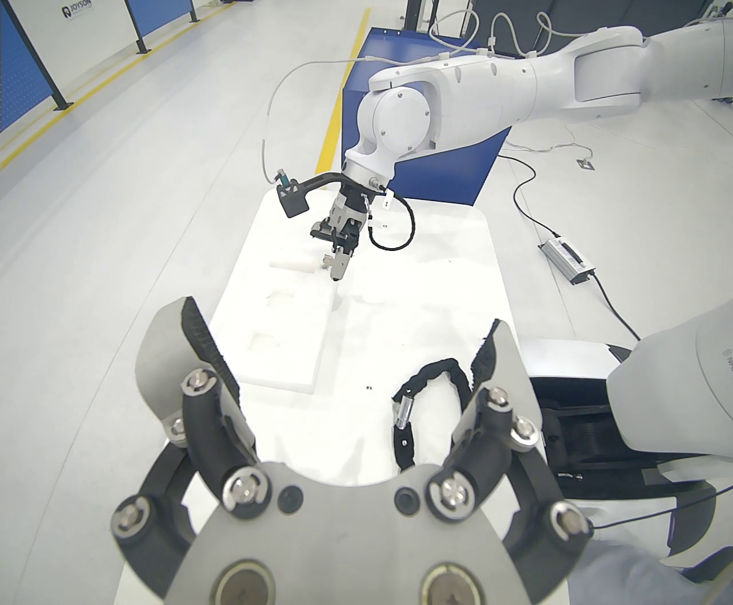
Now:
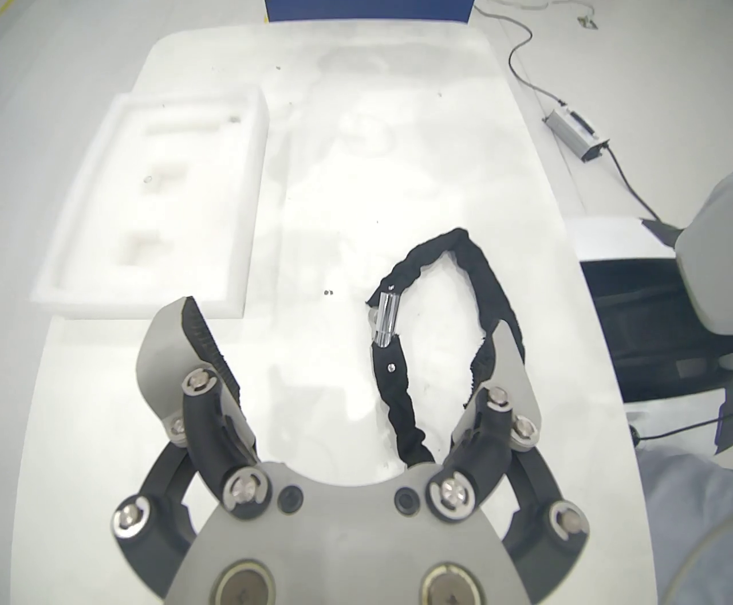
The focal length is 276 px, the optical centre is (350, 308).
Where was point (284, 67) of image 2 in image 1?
hidden
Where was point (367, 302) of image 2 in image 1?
[393, 398]
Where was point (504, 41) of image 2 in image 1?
[511, 179]
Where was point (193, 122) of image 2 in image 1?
[297, 265]
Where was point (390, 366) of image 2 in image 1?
[404, 442]
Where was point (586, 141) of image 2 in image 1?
[574, 268]
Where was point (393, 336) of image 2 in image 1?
[407, 422]
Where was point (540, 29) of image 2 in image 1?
[543, 169]
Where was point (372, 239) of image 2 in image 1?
[399, 356]
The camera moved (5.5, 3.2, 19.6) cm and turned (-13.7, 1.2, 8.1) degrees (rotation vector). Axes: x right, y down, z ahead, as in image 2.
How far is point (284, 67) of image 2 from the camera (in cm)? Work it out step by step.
Match in image 1: hidden, so can't triangulate
Estimated depth ≈ 41.8 cm
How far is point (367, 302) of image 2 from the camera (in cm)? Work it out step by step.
Match in image 1: (393, 398)
Lens distortion: small
Without the rotation = (393, 398) rotated by (13.7, -1.2, -8.1) degrees = (392, 323)
Parallax in x = 392 − 367 = 25 px
Pixels from centre = 392 − 350 = 42 px
Depth = (focal length × move right − pixels from centre × move ahead) / parallax = (276 × 5.5 − 42 × 19.6) / 25 = (1518 − 823.2) / 25 = 694.8 / 25 = 27.8 cm
